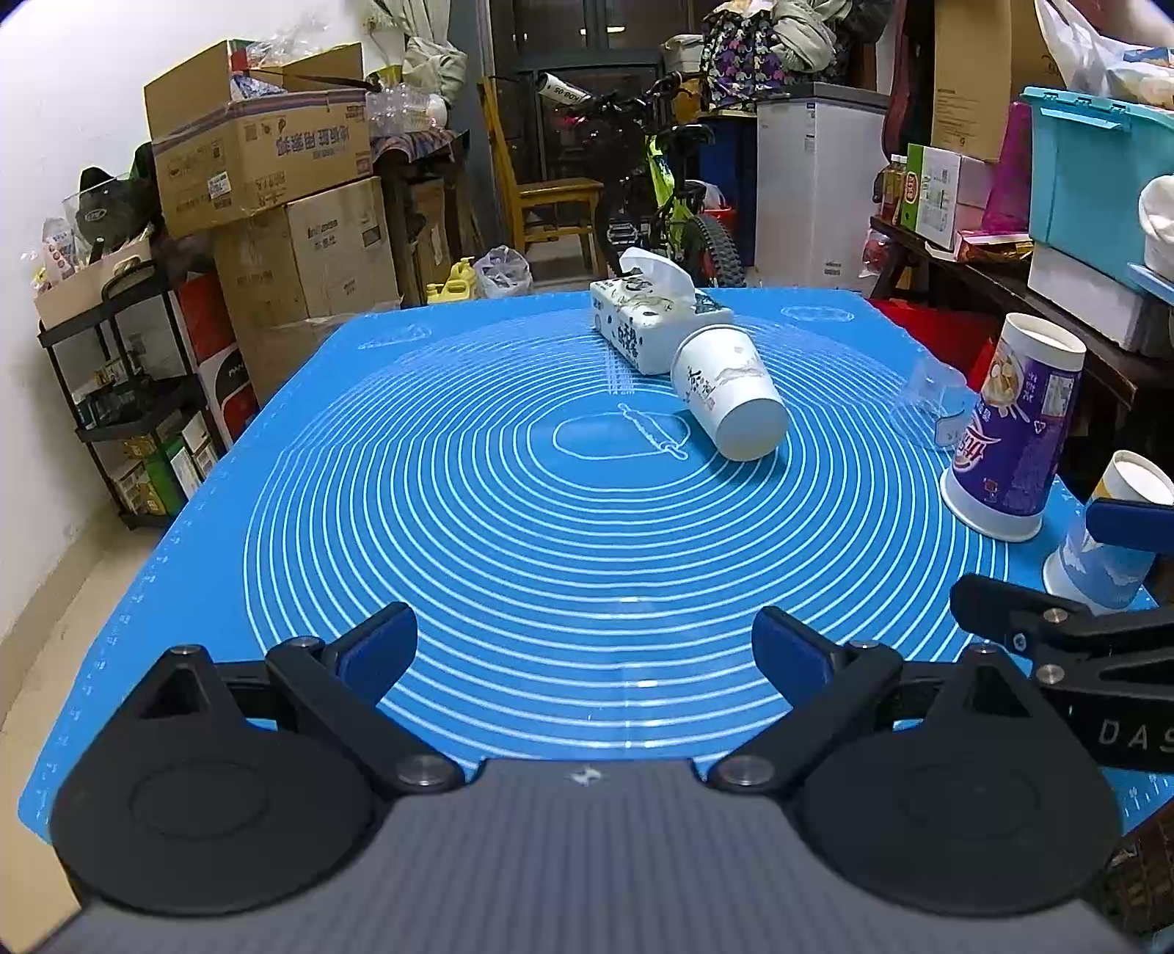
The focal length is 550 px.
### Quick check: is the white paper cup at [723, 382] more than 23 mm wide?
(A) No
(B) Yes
(B) Yes

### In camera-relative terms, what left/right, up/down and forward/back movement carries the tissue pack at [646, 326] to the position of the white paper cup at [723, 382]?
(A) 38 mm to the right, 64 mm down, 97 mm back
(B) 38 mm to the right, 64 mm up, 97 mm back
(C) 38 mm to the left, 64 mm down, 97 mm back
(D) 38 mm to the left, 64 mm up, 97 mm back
(A) 38 mm to the right, 64 mm down, 97 mm back

